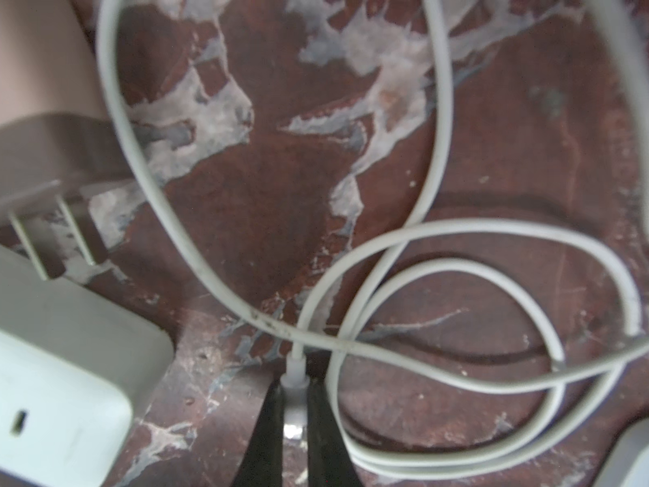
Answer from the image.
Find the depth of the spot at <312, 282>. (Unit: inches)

It's roughly 3.4 inches from the lens.

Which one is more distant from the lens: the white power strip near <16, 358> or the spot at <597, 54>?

The spot at <597, 54> is the farther one.

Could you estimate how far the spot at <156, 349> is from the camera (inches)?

Estimated at 3.0 inches.

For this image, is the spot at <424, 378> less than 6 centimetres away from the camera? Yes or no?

no

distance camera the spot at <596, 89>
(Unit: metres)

Close to 0.082 metres.

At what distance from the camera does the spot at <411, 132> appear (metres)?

I'd estimate 0.079 metres.

